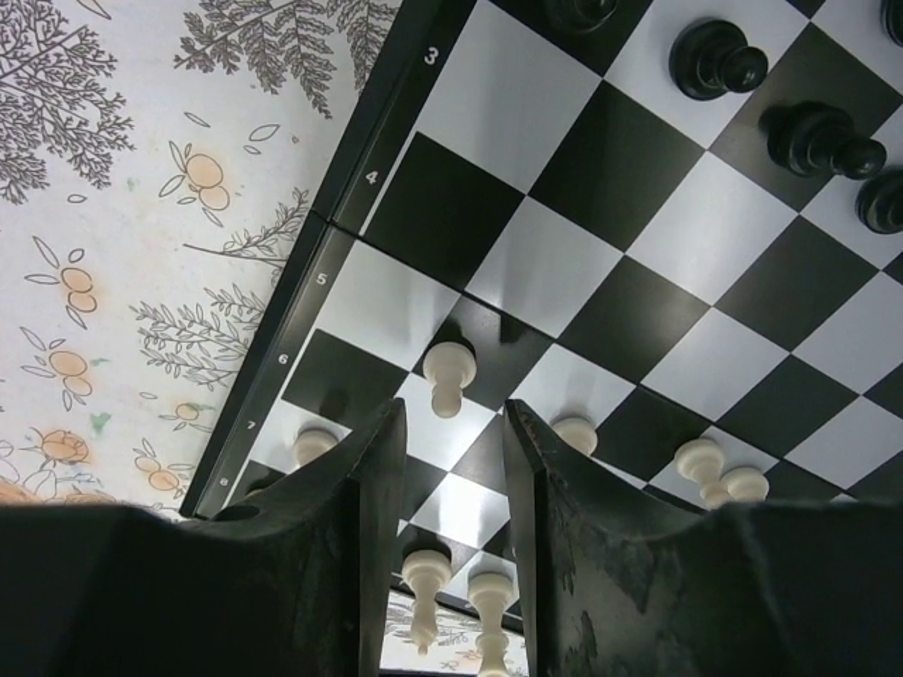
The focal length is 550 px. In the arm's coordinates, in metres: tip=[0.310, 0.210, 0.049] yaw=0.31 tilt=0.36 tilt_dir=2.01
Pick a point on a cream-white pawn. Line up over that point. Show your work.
Cream-white pawn: at (449, 366)
Spot straight below the gripper: (451, 409)
Offset right in the picture ≈ -0.002 m
Offset up in the picture ≈ 0.005 m
Picture right, in the arm's axes = (cos(yaw), sin(yaw)) = (cos(0.31), sin(0.31)) = (0.952, 0.305)
Picture up, in the arm's axes = (-sin(yaw), cos(yaw)) = (-0.305, 0.952)
Move = offset right × picture right + offset up × picture up = -0.002 × (0.952, 0.305) + 0.005 × (-0.305, 0.952) = (-0.003, 0.004) m
Goal = tip + move = (0.310, 0.210) + (-0.003, 0.004) = (0.307, 0.214) m
Length of the move = √((-0.003)² + 0.004²) = 0.005 m
Lined up to begin with (within 0.02 m)? 0.005 < 0.02, so yes
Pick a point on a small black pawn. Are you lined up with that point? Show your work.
Small black pawn: at (713, 57)
Spot straight below the gripper: (451, 409)
Offset right in the picture ≈ 0.056 m
Offset up in the picture ≈ 0.086 m
Picture right, in the arm's axes = (cos(yaw), sin(yaw)) = (cos(0.31), sin(0.31)) = (0.952, 0.305)
Picture up, in the arm's axes = (-sin(yaw), cos(yaw)) = (-0.305, 0.952)
Move = offset right × picture right + offset up × picture up = 0.056 × (0.952, 0.305) + 0.086 × (-0.305, 0.952) = (0.027, 0.099) m
Goal = tip + move = (0.310, 0.210) + (0.027, 0.099) = (0.337, 0.309) m
Length of the move = √(0.027² + 0.099²) = 0.103 m
Lined up (within 0.02 m)? 0.103 ≥ 0.02, so no
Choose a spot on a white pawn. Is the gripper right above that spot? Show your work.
White pawn: at (428, 567)
Spot straight below the gripper: (451, 409)
Offset right in the picture ≈ -0.012 m
Offset up in the picture ≈ -0.091 m
Picture right, in the arm's axes = (cos(yaw), sin(yaw)) = (cos(0.31), sin(0.31)) = (0.952, 0.305)
Picture up, in the arm's axes = (-sin(yaw), cos(yaw)) = (-0.305, 0.952)
Move = offset right × picture right + offset up × picture up = -0.012 × (0.952, 0.305) + (-0.091) × (-0.305, 0.952) = (0.016, -0.090) m
Goal = tip + move = (0.310, 0.210) + (0.016, -0.090) = (0.326, 0.120) m
Length of the move = √(0.016² + (-0.090)²) = 0.091 m
Lined up (within 0.02 m)? 0.091 ≥ 0.02, so no
